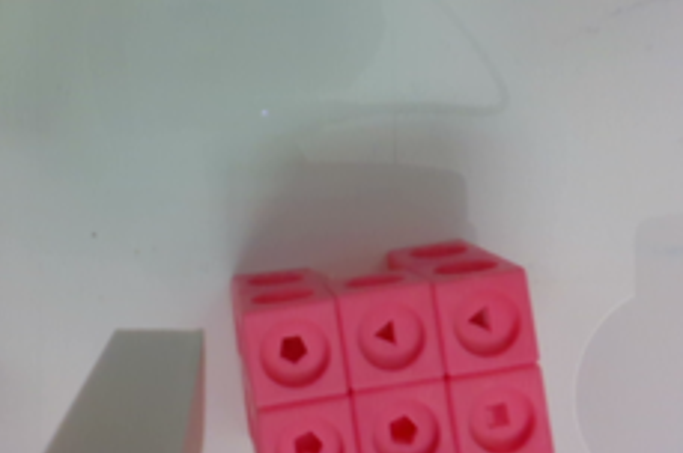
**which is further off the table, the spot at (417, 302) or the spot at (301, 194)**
The spot at (417, 302).

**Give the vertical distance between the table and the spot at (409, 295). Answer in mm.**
Around 36 mm.

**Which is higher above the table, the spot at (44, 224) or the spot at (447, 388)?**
The spot at (447, 388).

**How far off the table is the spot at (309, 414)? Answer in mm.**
Around 36 mm.

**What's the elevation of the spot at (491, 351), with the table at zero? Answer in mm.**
Around 35 mm.

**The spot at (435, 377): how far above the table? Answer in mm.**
Around 37 mm.

